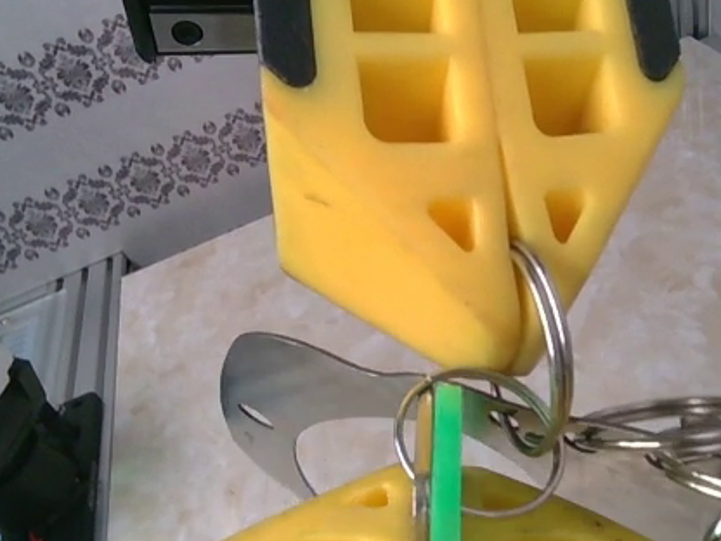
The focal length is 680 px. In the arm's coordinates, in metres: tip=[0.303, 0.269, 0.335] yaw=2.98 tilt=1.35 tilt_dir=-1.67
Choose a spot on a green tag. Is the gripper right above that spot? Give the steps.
Green tag: at (444, 472)
Where the gripper would land: below the image
Offset right in the image ≈ 0.007 m
Offset up in the image ≈ -0.014 m, after correcting for the viewing angle (in raw pixels, the point is above the landing spot)
Image right, in the arm's axes = (cos(yaw), sin(yaw)) = (cos(2.98), sin(2.98)) = (-0.987, 0.161)
Image up, in the arm's axes = (-sin(yaw), cos(yaw)) = (-0.161, -0.987)
Move = offset right * image right + offset up * image up = 0.007 * (-0.987, 0.161) + (-0.014) * (-0.161, -0.987) = (-0.005, 0.015) m
New position = tip + move = (0.303, 0.269) + (-0.005, 0.015) = (0.298, 0.284) m
Distance to move = sqrt((-0.005)^2 + 0.015^2) = 0.016 m
Lined up (within 0.02 m)? 0.016 < 0.02, so yes
